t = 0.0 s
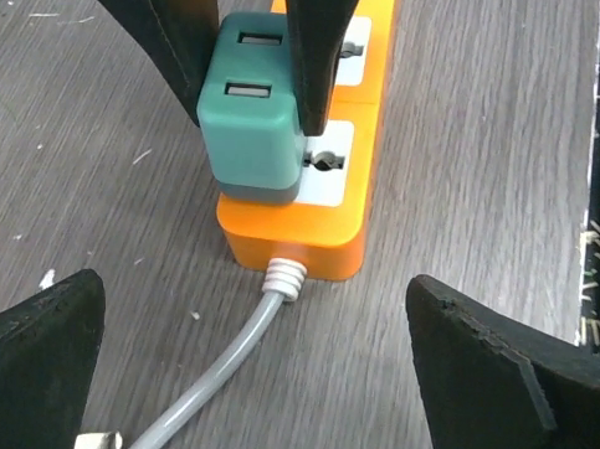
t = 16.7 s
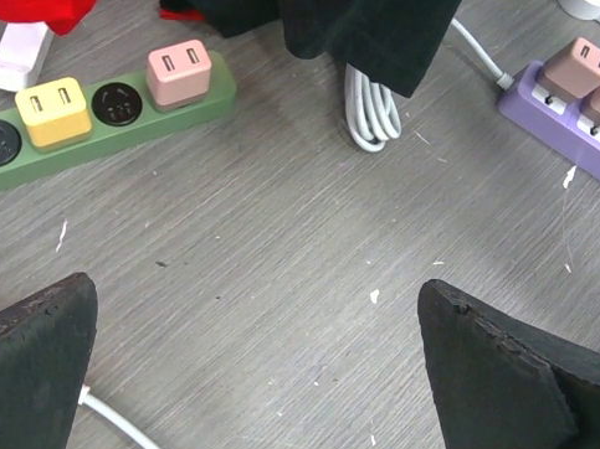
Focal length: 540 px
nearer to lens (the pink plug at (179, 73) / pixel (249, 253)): pink plug at (179, 73)
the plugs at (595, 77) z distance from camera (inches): 18.2
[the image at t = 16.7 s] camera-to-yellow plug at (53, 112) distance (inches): 12.8
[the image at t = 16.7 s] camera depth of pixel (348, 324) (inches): 16.4
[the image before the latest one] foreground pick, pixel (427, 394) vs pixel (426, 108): pixel (427, 394)
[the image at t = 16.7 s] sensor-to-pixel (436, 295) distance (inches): 5.3
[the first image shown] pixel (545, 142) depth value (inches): 8.4
